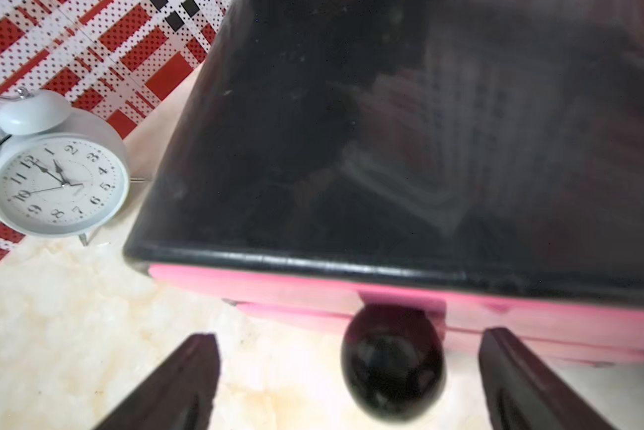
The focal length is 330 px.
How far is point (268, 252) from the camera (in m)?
0.091
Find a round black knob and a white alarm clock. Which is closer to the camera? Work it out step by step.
Round black knob: at (392, 353), depth ~ 9.0 cm
White alarm clock: at (48, 166), depth ~ 30.6 cm
Comparison: 9.0 < 30.6
Closer: round black knob
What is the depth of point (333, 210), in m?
0.093
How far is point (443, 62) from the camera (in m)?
0.102
